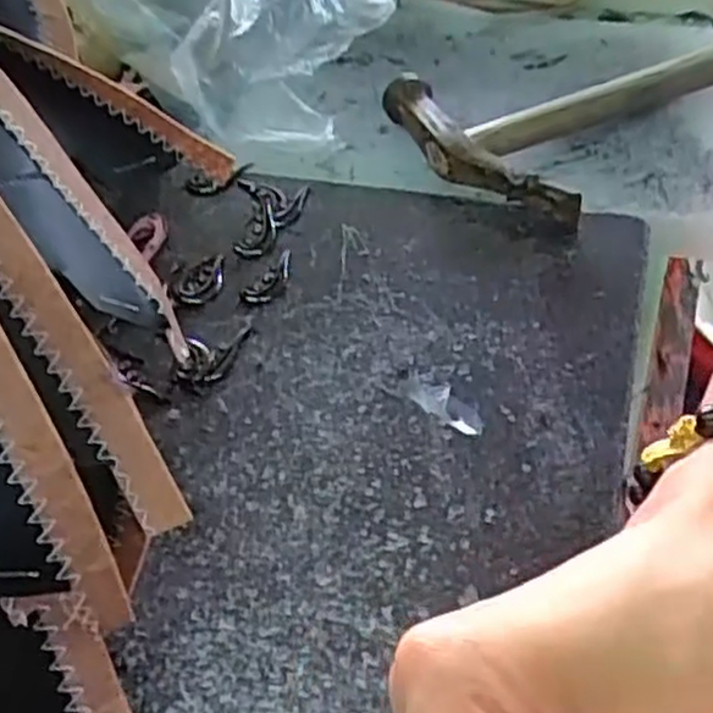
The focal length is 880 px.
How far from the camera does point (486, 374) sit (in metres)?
0.387

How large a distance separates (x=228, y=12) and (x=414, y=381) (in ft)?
0.792

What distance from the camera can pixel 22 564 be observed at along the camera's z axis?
0.256 m

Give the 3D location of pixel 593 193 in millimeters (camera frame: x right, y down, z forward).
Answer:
(125, -86, 465)

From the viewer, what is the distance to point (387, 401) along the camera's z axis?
1.256ft

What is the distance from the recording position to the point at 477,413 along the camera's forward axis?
372 millimetres

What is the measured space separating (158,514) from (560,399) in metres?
0.178

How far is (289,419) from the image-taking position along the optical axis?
380 millimetres

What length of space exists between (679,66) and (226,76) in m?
0.266

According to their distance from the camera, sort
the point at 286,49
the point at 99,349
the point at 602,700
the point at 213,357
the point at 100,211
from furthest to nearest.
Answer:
the point at 286,49 > the point at 213,357 > the point at 100,211 > the point at 99,349 > the point at 602,700

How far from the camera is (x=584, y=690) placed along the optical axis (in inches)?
6.79

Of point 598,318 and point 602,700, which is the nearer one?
point 602,700

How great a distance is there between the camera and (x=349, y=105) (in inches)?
20.80

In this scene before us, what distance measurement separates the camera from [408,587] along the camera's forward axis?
32.5 cm

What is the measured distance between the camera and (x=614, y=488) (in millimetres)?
343

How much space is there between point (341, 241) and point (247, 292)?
0.188 feet

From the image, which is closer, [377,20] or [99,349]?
[99,349]

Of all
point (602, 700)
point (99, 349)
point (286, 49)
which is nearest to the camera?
point (602, 700)

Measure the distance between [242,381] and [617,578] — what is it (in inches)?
9.30

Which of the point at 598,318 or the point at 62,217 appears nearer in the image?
the point at 62,217

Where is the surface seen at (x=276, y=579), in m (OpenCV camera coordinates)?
(-0.030, 0.083, 0.331)

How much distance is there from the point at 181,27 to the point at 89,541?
34.9cm

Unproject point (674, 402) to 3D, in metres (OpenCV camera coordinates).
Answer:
(0.156, 0.022, 0.438)
